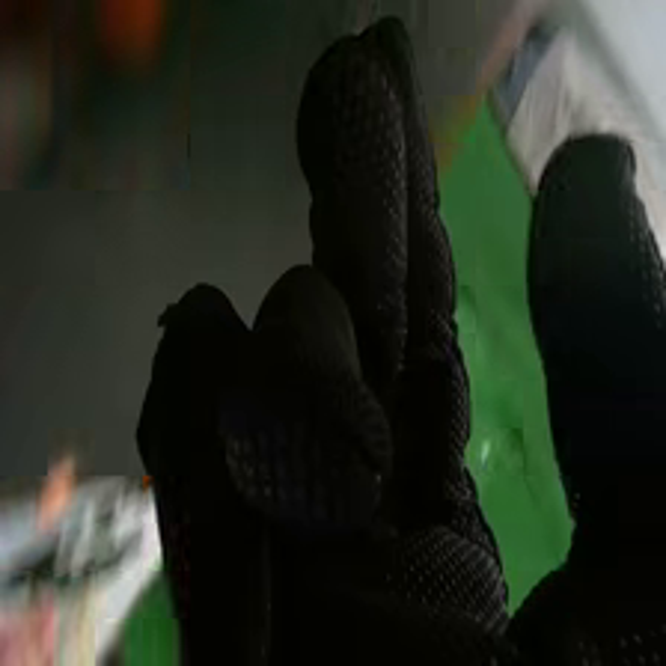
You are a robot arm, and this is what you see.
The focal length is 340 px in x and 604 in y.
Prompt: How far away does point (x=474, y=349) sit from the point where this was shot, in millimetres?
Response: About 1364 mm.

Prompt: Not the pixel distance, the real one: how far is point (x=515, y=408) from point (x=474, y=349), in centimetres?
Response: I'd say 20 cm.

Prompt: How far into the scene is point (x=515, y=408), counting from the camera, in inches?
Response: Roughly 52 in from the viewpoint.

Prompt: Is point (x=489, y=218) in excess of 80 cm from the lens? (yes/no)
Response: yes

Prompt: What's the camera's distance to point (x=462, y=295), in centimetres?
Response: 138 cm, roughly.

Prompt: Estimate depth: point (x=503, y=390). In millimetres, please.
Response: Approximately 1338 mm.

